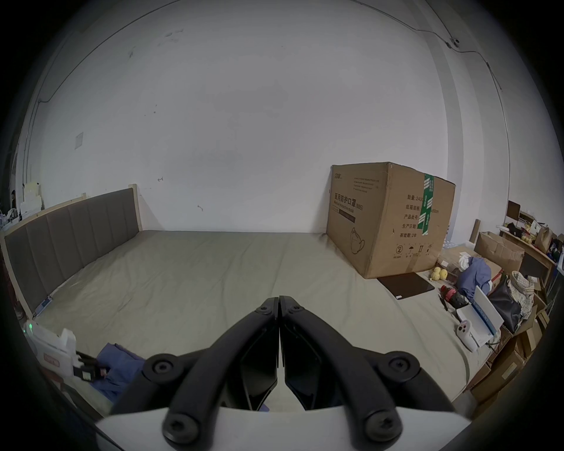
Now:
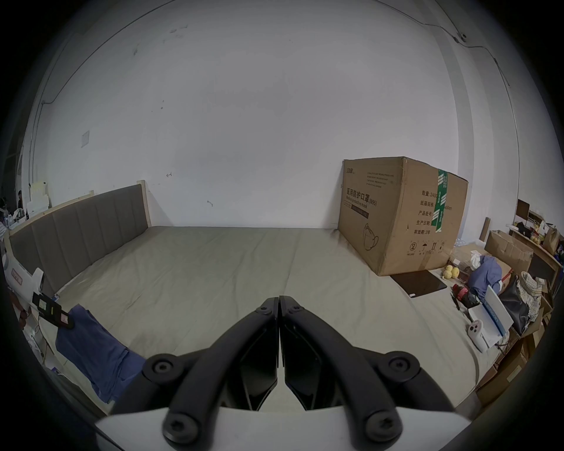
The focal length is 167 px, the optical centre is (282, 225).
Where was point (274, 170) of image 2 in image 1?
[263, 175]
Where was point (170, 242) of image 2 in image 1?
[161, 246]
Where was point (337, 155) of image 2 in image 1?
[325, 160]
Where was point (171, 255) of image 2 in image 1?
[161, 258]
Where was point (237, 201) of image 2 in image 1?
[227, 206]
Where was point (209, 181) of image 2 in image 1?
[199, 186]
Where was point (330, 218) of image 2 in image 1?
[319, 222]
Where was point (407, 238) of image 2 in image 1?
[393, 242]
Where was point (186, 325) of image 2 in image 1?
[176, 327]
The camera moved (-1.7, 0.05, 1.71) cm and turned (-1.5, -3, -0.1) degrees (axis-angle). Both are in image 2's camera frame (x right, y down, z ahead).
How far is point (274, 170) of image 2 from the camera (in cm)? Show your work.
Same point in image 1: (263, 175)
Lens distortion: small
Without the rotation = (263, 175) rotated by (1.5, 3, 0.1) degrees = (272, 170)
Disparity in x = 272 - 274 = -2 px, too small to triangulate
Depth by eye ~ 105.5 cm
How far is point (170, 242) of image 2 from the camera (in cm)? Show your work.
Same point in image 1: (161, 246)
Lens distortion: too large to triangulate
Depth by eye ~ 86.0 cm
